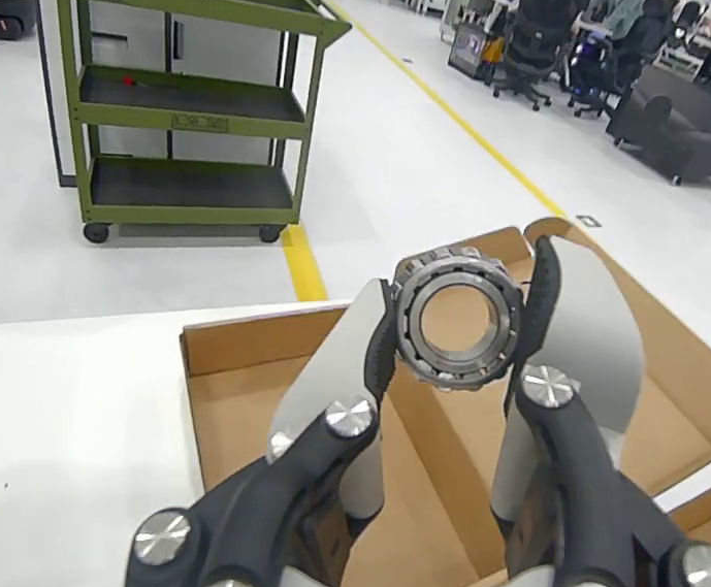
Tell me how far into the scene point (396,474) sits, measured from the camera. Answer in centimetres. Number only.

48.3

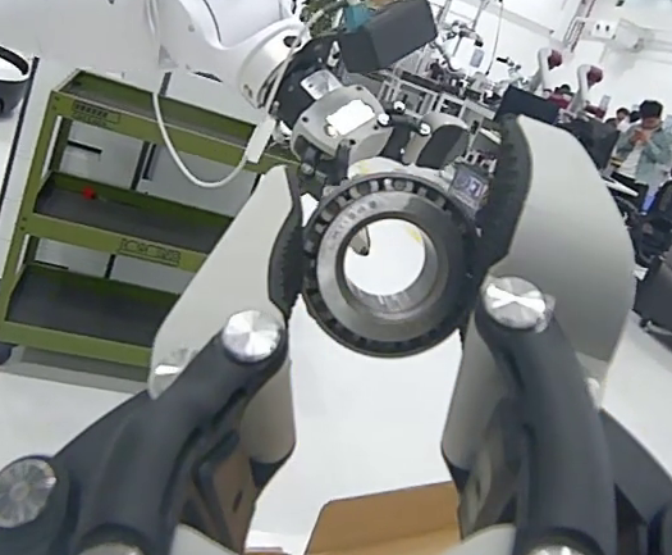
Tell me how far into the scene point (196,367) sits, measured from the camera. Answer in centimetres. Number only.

8.9

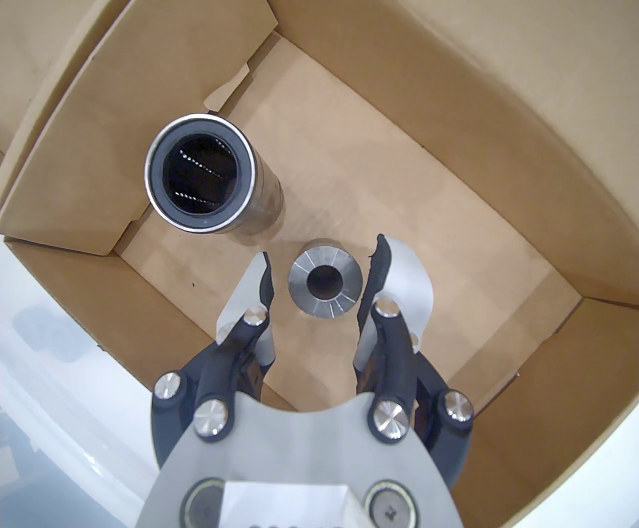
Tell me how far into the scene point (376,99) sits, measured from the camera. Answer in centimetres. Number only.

14.7

